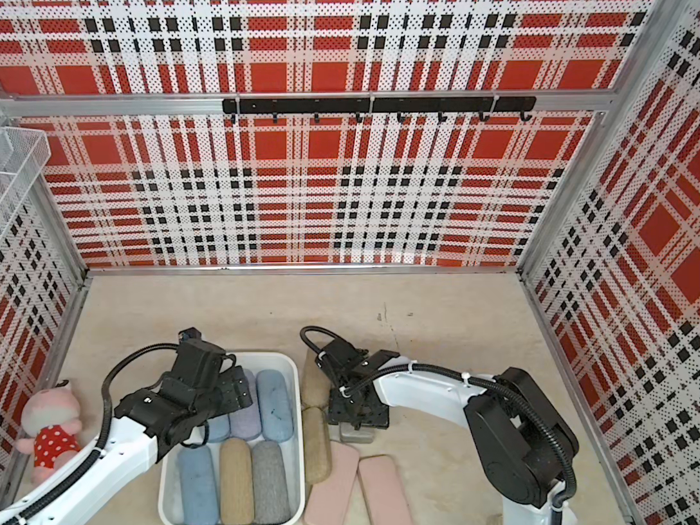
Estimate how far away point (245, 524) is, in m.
0.802
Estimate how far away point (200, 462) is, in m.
0.884
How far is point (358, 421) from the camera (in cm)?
86.0
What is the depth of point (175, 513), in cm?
84.0
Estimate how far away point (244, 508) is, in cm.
81.9
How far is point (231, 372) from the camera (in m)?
0.749
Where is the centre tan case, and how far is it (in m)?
(236, 483), 0.844 m
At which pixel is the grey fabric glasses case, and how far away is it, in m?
(271, 506), 0.818 m
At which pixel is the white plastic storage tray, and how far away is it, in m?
(293, 364), 0.965 m
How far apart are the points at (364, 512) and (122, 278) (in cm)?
83.3
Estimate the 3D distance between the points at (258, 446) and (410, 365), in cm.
38.6
